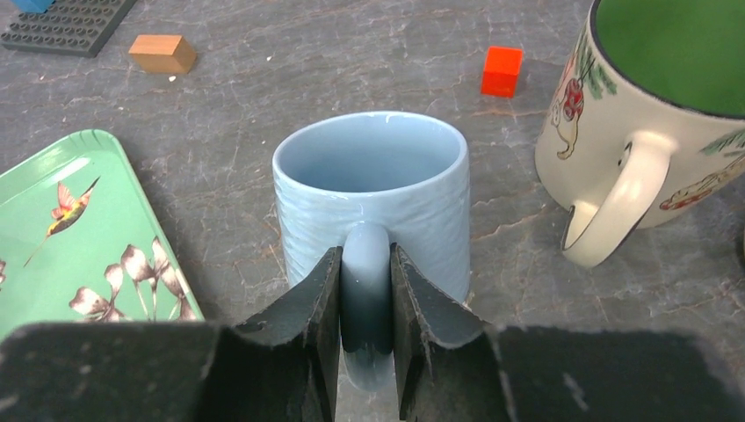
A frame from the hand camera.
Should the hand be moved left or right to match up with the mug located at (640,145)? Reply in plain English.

My answer: right.

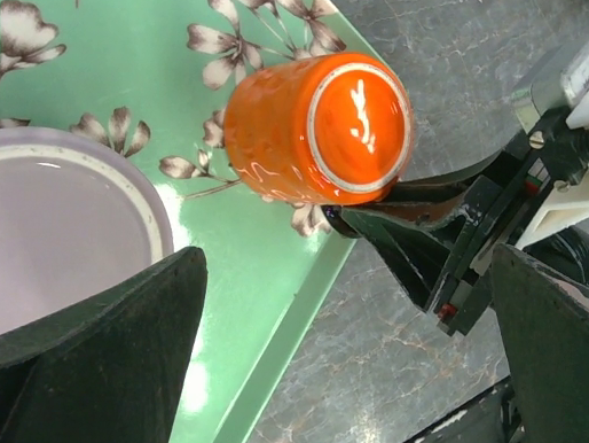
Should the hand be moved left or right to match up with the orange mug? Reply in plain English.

My answer: left.

